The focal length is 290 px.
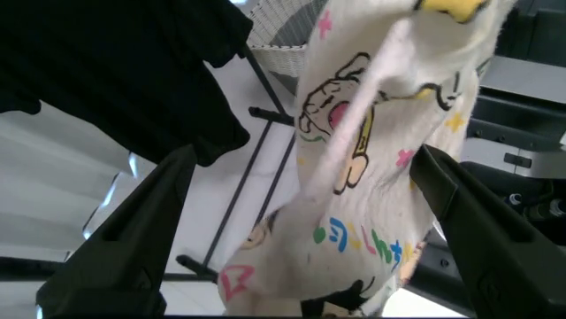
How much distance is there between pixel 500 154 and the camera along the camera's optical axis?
0.338 metres

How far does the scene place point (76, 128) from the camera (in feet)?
3.982

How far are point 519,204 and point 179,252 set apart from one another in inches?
46.96

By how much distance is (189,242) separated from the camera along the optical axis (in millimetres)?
1226

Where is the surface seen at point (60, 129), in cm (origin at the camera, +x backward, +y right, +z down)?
(-114.7, -89.7, -13.0)

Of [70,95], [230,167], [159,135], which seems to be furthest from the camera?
[230,167]

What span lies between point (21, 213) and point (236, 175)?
857 mm

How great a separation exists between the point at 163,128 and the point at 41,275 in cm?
38.9

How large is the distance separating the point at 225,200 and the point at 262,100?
1.680 ft

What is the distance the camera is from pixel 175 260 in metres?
1.198

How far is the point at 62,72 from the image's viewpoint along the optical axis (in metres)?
0.536

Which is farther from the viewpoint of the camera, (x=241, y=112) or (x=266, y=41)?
(x=241, y=112)

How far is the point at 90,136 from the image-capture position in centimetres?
127.7

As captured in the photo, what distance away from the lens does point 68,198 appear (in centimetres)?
126.7

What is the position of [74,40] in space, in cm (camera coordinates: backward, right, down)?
(-48.7, -35.7, -21.0)

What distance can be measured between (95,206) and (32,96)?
1.018m

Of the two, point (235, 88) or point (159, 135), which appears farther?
point (235, 88)

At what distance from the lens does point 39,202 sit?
1.164 m

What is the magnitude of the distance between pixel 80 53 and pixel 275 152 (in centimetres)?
84.7

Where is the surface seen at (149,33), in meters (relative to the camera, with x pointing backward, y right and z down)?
(-0.505, -0.235, -0.229)

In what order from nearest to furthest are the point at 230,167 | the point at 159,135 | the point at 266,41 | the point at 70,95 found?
the point at 70,95 < the point at 159,135 < the point at 266,41 < the point at 230,167

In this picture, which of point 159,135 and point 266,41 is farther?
point 266,41

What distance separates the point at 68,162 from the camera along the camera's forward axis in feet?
3.987
